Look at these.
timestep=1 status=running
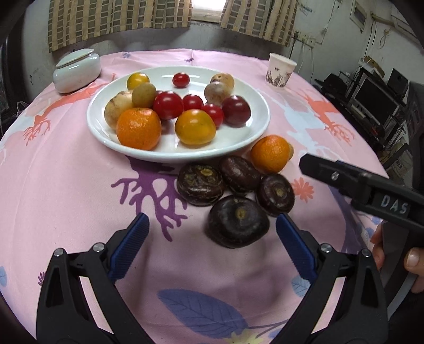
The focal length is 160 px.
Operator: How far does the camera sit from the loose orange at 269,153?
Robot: Maybe 0.153 metres.
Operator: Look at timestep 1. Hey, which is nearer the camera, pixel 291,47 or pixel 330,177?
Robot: Pixel 330,177 is closer.
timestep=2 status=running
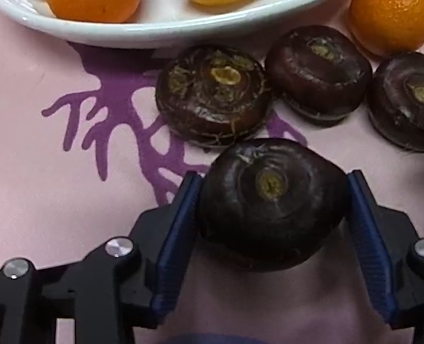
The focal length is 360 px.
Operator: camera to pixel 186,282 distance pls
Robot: I'd say 0.121 metres.
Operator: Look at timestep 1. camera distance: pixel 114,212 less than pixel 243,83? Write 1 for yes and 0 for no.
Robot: 1
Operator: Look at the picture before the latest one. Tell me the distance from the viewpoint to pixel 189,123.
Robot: Close to 0.152 metres.
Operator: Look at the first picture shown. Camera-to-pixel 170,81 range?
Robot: It's roughly 0.271 metres from the lens.
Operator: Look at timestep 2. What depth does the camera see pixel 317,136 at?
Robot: I'd estimate 0.138 metres.
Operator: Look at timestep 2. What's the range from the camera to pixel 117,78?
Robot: About 0.154 metres.
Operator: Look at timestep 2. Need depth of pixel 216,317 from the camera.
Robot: Around 0.115 metres.
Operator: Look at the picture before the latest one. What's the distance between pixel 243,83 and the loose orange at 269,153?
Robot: Close to 0.175 metres.
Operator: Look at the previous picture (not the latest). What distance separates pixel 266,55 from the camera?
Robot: Somewhere near 0.886 metres.
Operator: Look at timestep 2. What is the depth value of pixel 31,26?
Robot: Approximately 0.127 metres.
